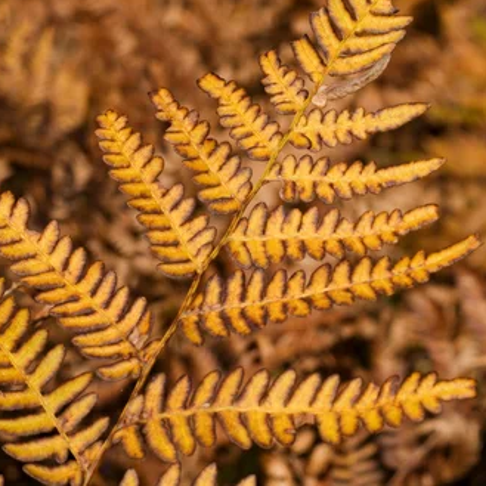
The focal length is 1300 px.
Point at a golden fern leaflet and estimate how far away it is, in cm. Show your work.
Location: (275, 408)
Opposite edges: (118, 432), (473, 393)
Span in pixels = √((473 - 118)² + (432 - 393)²) = 357 px
Real span ≈ 6.8 cm
Distance from the camera = focal length · real span / span in pixels = 1300 · 6.8 / 357 = 24.8 cm
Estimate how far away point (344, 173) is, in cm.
25.8
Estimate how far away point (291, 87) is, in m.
0.26
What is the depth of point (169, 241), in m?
0.26
